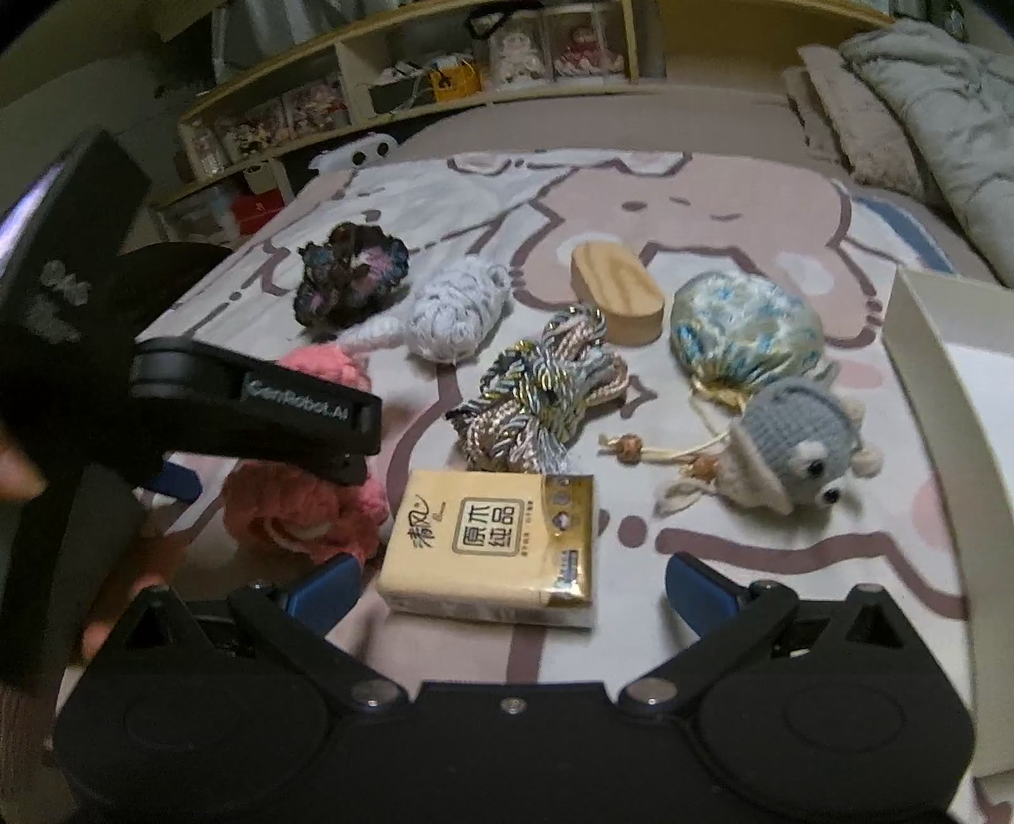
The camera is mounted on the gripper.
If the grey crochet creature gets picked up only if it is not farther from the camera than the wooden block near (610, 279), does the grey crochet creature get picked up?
Yes.
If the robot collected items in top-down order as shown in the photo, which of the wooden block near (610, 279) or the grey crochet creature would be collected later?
The grey crochet creature.
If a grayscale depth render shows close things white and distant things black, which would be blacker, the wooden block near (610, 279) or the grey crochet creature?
The wooden block.
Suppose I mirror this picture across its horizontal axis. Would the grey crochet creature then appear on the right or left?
Right.
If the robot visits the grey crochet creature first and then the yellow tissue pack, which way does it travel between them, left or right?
Left.
